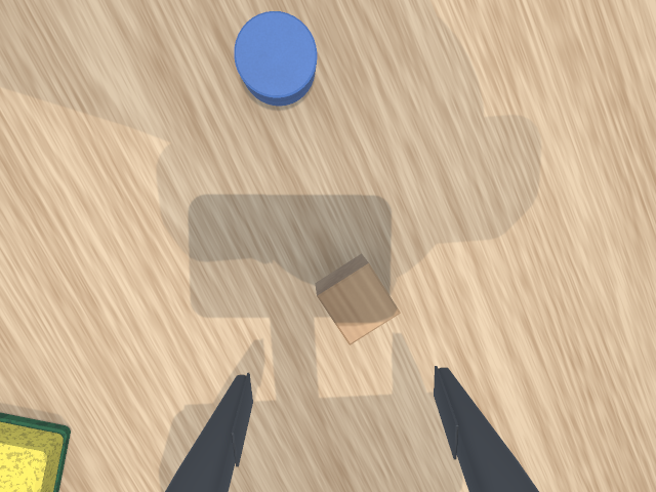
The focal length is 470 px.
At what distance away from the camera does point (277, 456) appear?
0.232 meters

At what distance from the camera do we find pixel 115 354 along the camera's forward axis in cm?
22.0

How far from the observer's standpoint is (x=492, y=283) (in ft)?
0.740

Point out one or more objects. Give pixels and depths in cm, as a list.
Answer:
- cylinder (276,57): 18.3 cm
- block (356,299): 19.6 cm

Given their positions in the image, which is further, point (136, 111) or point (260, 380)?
point (260, 380)

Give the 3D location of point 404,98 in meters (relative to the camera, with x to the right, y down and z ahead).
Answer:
(0.034, -0.065, 0.211)

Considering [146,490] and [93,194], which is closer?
[93,194]

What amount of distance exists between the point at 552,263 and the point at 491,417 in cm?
8.2

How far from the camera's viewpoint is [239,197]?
213 millimetres

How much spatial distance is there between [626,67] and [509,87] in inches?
2.14

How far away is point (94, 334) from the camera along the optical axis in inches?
8.59

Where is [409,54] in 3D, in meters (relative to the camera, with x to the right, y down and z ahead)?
(0.036, -0.084, 0.208)

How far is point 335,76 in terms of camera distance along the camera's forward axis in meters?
0.208

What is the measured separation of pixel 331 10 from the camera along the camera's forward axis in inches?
8.02

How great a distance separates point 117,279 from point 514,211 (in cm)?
18.5

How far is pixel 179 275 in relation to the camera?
216 mm

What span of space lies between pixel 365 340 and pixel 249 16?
0.154m
